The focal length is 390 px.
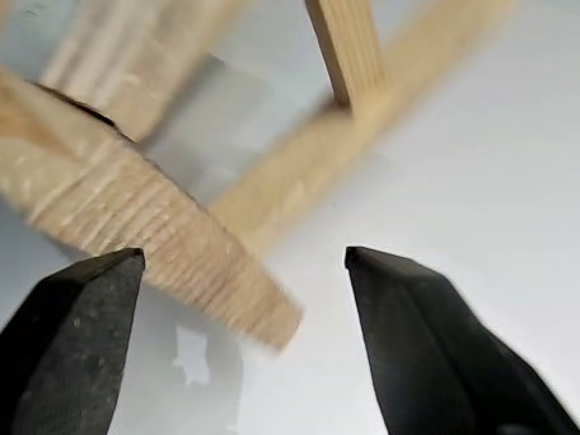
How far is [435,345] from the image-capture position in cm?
6.1

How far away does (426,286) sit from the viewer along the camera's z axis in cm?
7.1

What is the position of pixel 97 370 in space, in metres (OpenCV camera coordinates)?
(-0.037, 0.030, 0.071)

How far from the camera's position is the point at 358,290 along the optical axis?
101 millimetres

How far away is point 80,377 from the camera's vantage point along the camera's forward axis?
6.4 cm

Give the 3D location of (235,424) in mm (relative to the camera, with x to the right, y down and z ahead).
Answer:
(-28, 106, 193)

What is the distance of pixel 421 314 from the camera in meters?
0.066

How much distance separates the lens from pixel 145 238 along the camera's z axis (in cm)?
12.4

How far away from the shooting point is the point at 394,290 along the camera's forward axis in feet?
0.245

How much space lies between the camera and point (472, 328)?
0.063 meters

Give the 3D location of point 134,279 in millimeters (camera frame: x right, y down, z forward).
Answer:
(-39, 15, 93)

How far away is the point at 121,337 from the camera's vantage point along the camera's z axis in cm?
8.5

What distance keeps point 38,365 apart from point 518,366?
71 millimetres
